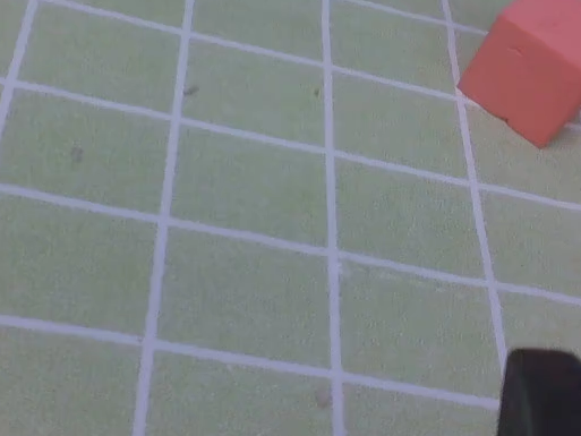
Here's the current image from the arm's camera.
In this photo, does the point at <544, 131> lie less than 60 centimeters from the point the shot was taken from? Return a boolean. True
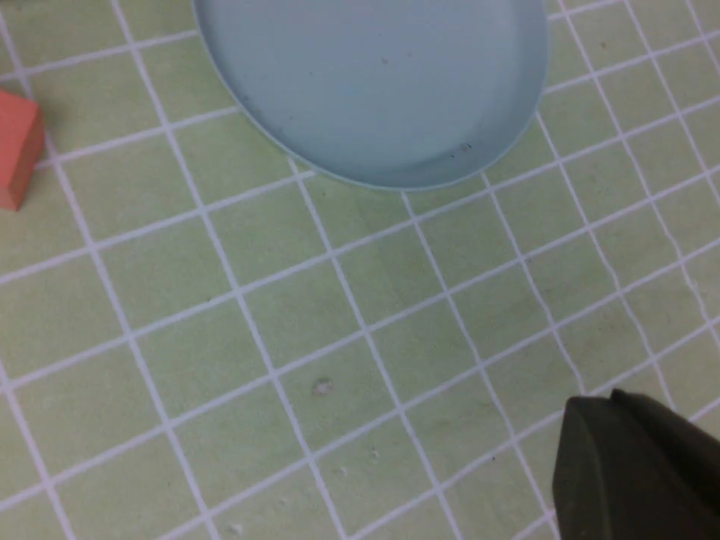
In this photo, does the point at <559, 55> lie less than 60 centimeters from the point the shot was taken from? Return a boolean. True
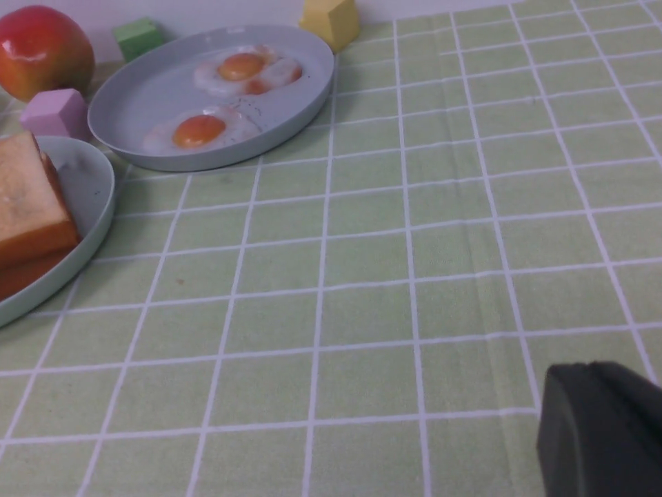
In this photo, does the point at <274, 218> lie less than 30 centimeters from the point the shot was taken from? Return a boolean. False
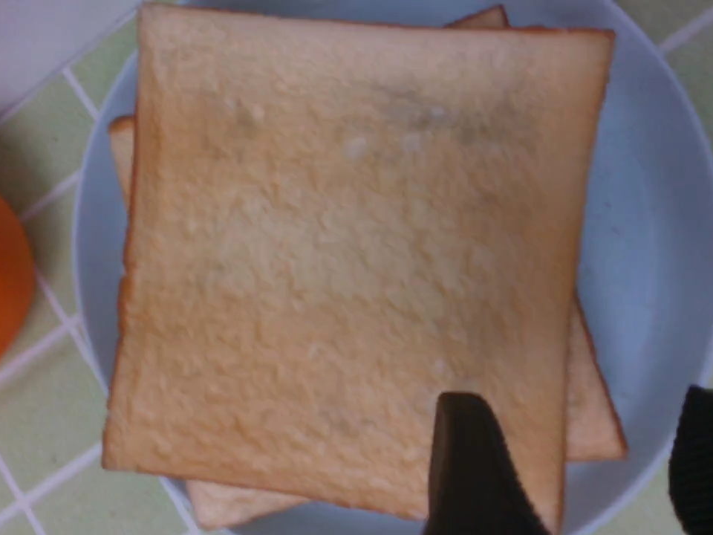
In this photo, does the point at <327, 416> lie less than 7 centimeters from the point the shot was taken from? Return a boolean. False
